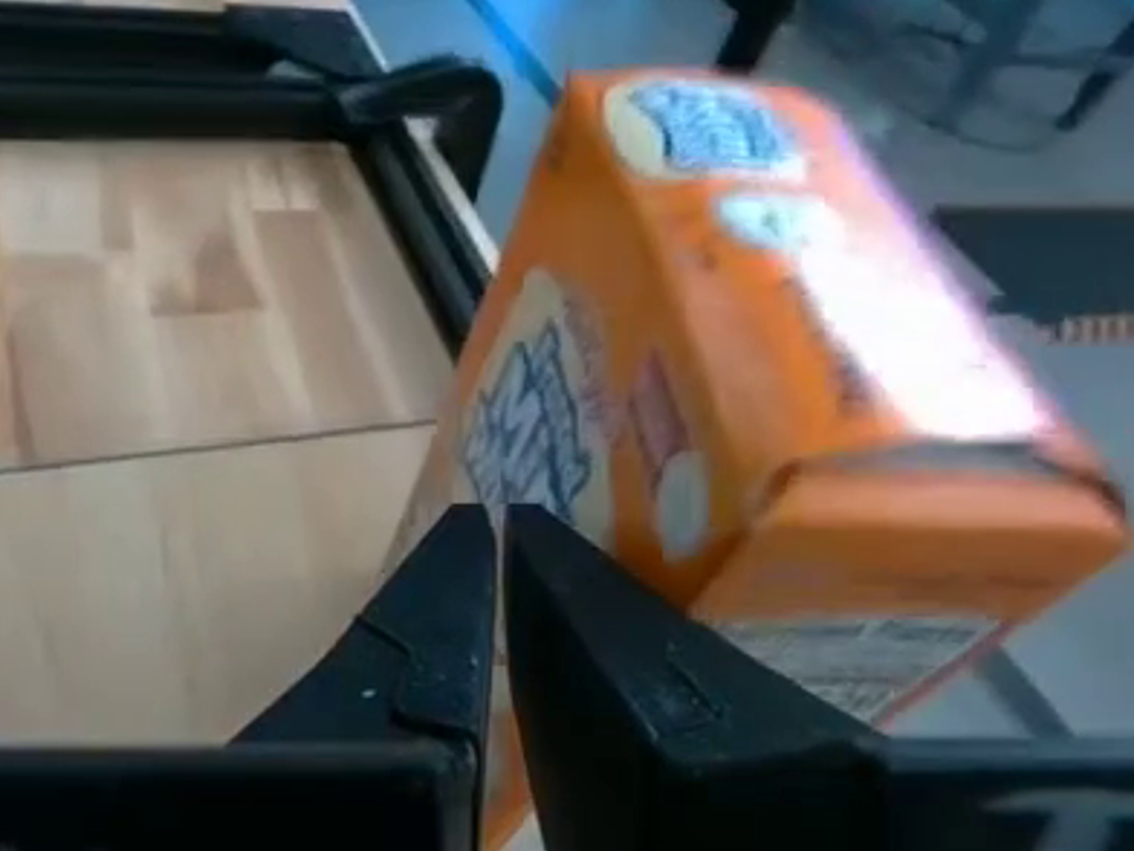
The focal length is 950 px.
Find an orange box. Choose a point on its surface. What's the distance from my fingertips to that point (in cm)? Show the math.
Where the fingertips would meet: at (522, 556), depth: about 10.9 cm
Orange box: at (742, 389), depth: about 8.7 cm
Forward = object depth - fingertip depth = 8.7 - 10.9 = -2.2 cm
Right of the fingertips: about 1.8 cm
Down from the fingertips: about -1.9 cm
Total distance = sqrt(forward^2 + right^2 + down^2) = sqrt((-2.2)^2 + 1.8^2 + (-1.9)^2) = 3.4 cm
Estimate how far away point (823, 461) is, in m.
0.082
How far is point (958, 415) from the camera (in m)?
0.088
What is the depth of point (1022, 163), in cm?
246.9
